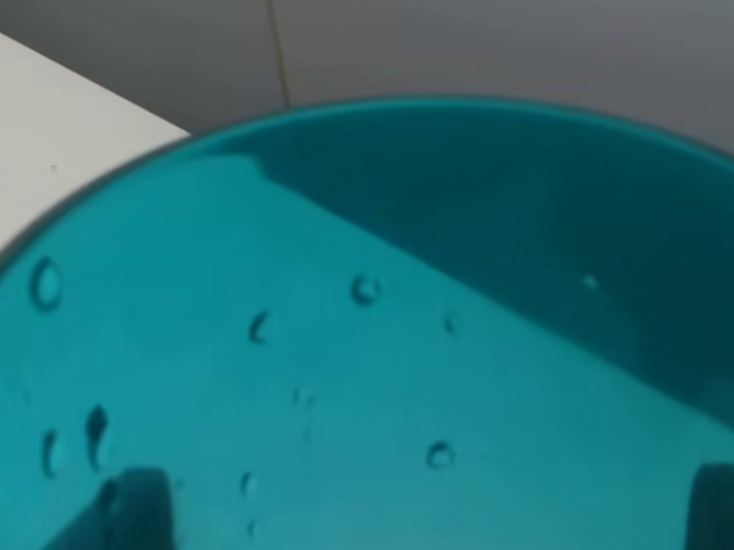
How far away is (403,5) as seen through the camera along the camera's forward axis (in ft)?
1.466

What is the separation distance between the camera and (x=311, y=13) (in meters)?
0.482

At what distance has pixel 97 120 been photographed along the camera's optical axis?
0.421 metres

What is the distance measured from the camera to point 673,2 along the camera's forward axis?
0.373 metres

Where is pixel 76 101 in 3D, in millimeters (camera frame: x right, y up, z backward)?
(-125, 75, -431)

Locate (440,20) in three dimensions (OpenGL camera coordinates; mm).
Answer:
(33, 115, -440)

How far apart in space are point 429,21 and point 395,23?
0.019m

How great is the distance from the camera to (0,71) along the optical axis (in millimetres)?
451

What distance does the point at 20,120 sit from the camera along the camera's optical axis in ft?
1.387

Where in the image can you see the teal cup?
(413, 389)

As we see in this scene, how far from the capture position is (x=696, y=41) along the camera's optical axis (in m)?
0.379

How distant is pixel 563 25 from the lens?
0.407 metres
